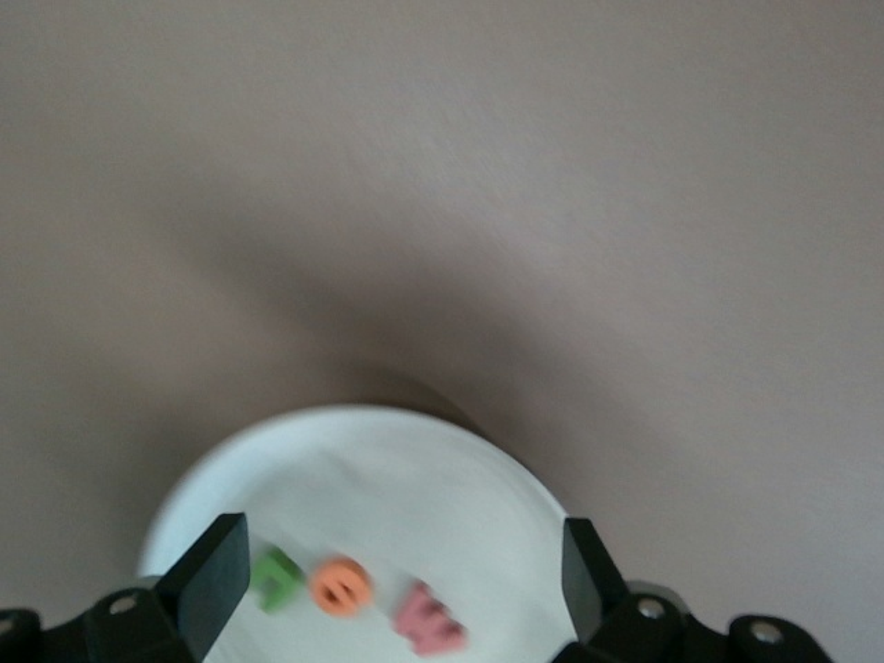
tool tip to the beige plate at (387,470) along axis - 74 millimetres
